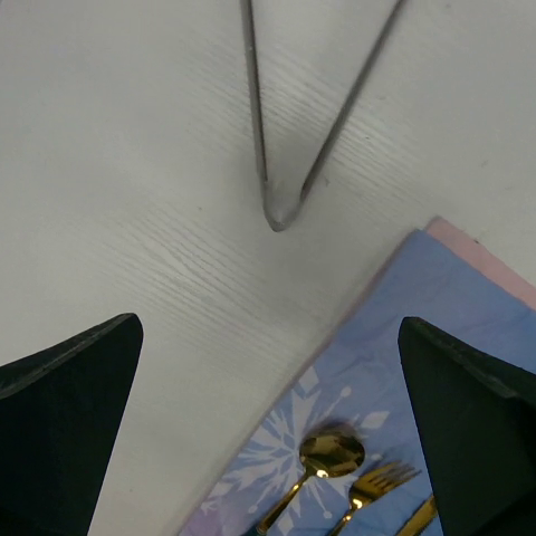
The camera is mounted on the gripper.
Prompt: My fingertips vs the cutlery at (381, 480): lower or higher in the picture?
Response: higher

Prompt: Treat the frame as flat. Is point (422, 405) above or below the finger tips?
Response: below

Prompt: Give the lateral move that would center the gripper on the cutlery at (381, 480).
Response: 7.0 cm to the right

